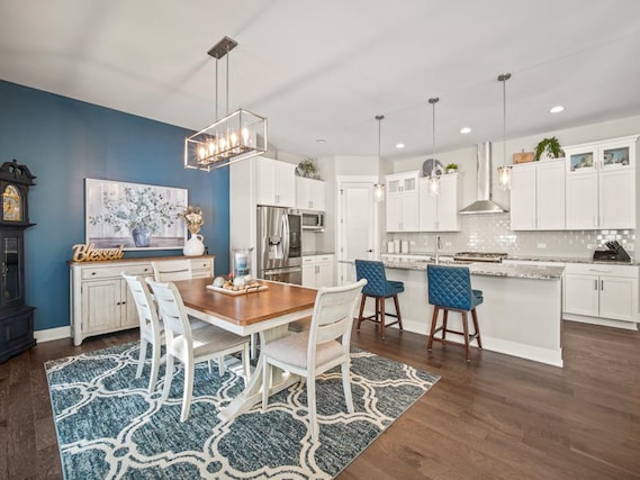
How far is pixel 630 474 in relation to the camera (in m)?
1.52

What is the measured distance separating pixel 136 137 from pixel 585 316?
264 inches

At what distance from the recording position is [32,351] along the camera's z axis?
3399 millimetres

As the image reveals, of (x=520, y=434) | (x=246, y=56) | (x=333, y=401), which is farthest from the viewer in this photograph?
(x=246, y=56)

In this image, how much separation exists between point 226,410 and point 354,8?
2969mm

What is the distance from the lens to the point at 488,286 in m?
3.24

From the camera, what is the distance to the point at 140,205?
14.1 ft

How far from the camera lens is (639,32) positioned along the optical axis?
232 cm

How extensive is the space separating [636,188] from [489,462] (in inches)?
179

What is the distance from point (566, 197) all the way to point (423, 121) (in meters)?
2.41

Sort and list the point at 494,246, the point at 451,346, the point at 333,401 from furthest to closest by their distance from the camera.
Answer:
1. the point at 494,246
2. the point at 451,346
3. the point at 333,401

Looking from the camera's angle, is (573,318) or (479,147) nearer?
(573,318)

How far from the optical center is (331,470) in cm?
162

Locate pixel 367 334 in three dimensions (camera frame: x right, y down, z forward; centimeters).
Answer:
(60, 118, 381)

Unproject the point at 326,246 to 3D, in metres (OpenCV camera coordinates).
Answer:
(0.15, 0.14, 6.27)

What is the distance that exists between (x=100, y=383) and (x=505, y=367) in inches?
139

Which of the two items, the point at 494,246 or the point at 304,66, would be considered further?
the point at 494,246

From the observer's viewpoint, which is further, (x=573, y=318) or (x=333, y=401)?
(x=573, y=318)

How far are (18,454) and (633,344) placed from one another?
5455 millimetres

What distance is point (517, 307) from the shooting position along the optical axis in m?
3.03

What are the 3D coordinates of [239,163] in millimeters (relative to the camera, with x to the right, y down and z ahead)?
(-1295, -1235, 5041)

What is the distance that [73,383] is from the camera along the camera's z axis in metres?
2.64

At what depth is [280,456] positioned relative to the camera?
1.73 metres
